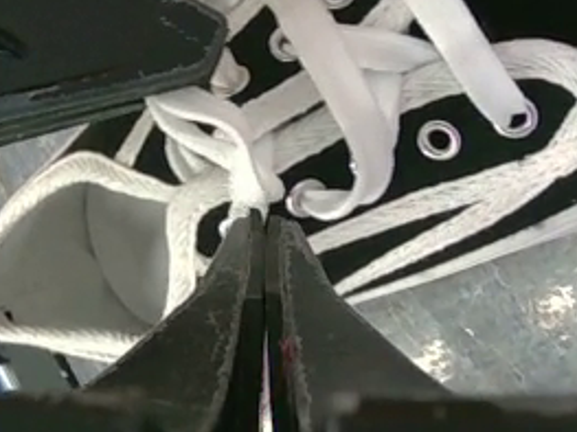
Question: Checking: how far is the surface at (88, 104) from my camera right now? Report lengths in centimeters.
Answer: Estimated at 14.5 centimeters.

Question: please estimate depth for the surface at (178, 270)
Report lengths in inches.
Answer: 7.5 inches or so.

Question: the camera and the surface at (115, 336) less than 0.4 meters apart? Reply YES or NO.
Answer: YES

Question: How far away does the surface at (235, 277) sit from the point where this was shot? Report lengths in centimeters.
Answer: It's roughly 11.5 centimeters from the lens.

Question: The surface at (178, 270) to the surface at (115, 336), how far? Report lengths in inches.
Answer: Around 1.7 inches.

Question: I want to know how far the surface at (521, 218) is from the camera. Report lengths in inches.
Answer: I'd say 7.0 inches.

